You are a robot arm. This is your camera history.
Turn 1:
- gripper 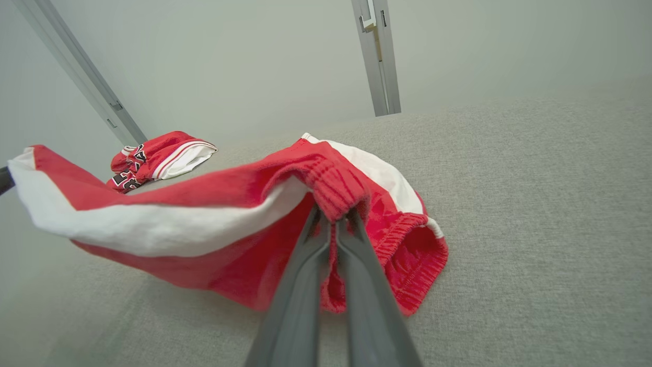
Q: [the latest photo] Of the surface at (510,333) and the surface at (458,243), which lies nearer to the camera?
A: surface at (510,333)
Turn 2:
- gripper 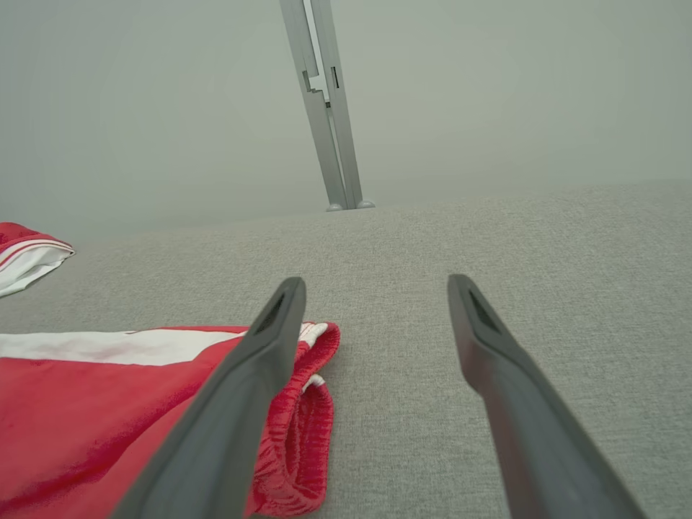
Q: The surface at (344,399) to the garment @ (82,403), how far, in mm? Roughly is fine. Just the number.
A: 171
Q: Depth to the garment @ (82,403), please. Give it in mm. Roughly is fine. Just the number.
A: 235
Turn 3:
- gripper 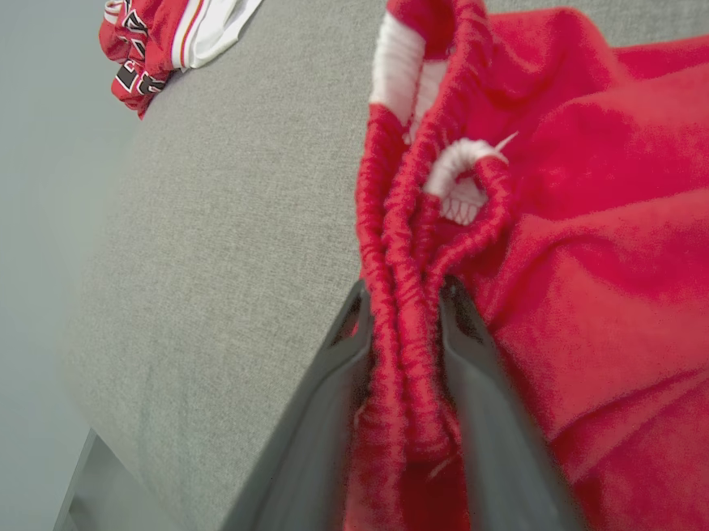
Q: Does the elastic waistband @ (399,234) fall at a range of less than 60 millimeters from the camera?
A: No.
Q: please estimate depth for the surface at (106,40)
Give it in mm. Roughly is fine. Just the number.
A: 460
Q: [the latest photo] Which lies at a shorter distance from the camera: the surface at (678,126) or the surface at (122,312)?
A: surface at (678,126)
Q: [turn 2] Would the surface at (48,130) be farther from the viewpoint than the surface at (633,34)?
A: Yes.
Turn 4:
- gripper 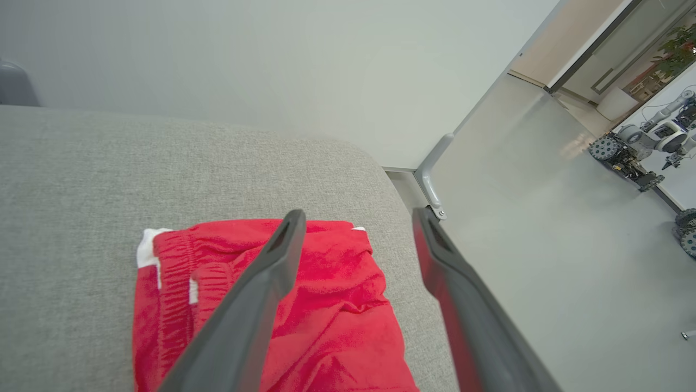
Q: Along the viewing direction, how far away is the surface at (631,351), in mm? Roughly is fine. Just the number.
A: 942
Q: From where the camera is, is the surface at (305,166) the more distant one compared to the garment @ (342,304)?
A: Yes.
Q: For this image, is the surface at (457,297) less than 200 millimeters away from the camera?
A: Yes.
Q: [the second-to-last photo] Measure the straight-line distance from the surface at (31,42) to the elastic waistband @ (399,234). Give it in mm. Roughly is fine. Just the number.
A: 955
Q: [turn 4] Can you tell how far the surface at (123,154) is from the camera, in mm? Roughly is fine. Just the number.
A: 219
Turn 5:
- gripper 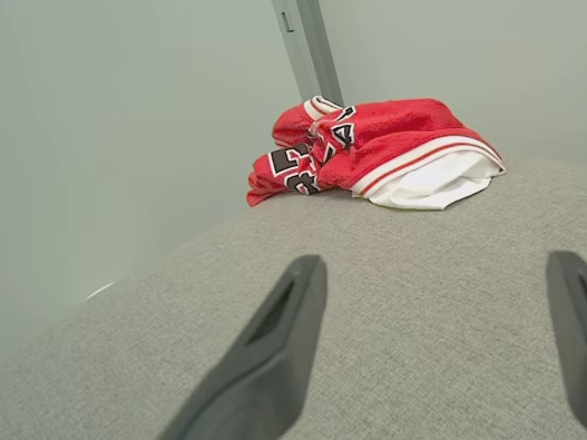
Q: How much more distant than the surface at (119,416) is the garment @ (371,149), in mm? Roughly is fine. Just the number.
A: 131
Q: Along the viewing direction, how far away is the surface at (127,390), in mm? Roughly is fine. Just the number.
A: 359
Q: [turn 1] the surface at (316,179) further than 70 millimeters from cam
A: Yes.
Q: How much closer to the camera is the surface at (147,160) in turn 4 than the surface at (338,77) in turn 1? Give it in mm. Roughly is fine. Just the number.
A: 497
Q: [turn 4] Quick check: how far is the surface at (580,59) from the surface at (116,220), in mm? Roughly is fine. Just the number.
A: 4182
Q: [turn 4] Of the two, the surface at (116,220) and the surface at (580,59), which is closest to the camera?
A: surface at (116,220)
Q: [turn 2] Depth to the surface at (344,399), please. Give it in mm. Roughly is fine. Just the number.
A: 227
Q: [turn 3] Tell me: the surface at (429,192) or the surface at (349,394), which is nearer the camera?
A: surface at (349,394)
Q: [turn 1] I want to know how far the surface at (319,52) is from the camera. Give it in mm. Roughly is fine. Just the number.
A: 694
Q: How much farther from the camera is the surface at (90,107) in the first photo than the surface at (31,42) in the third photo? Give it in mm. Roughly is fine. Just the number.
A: 142
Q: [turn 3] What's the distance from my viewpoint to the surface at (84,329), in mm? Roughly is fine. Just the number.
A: 367
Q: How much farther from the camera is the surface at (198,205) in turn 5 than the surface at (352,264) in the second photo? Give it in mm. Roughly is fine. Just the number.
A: 669
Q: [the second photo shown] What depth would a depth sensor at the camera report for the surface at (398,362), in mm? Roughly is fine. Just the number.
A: 241
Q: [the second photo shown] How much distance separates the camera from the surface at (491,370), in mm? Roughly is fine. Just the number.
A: 77
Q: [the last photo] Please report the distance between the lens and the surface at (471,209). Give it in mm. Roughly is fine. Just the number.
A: 409
